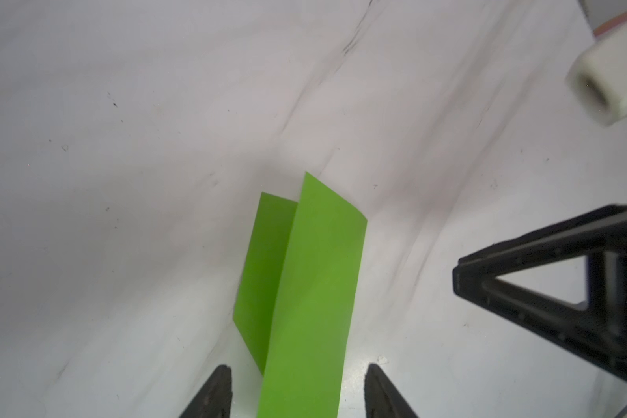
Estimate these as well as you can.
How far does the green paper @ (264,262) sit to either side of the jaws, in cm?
2.5 cm to the left.
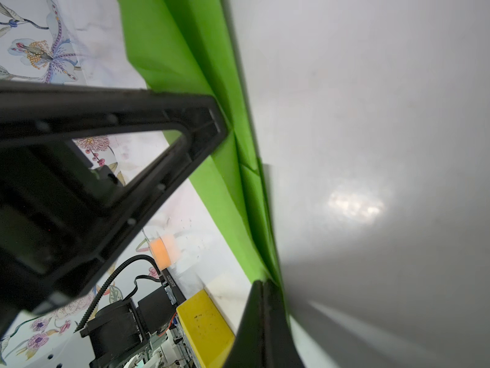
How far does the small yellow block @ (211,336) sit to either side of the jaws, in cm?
4.3 cm to the left.
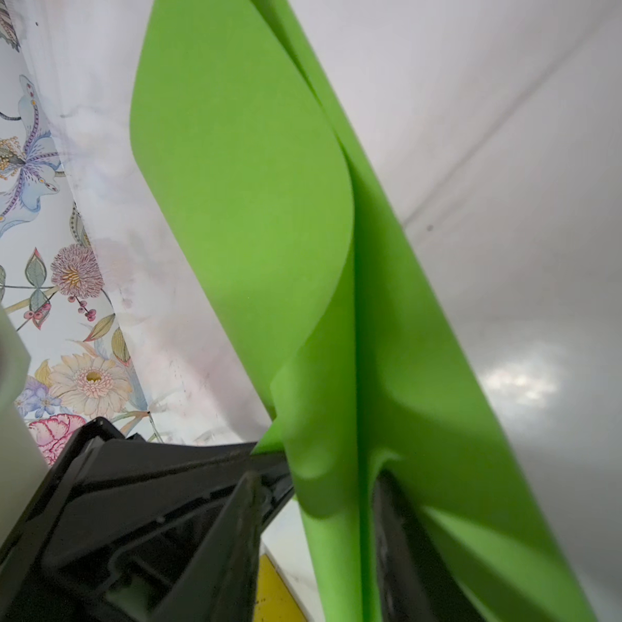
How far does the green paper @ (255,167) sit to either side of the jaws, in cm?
1.4 cm to the left.
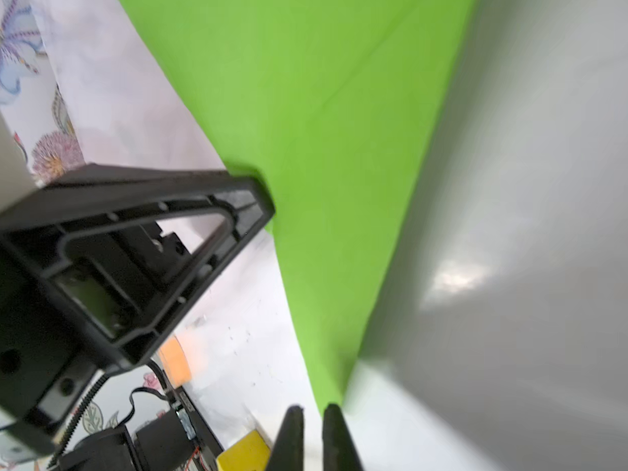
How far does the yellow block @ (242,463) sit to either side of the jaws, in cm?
4.1 cm to the left.
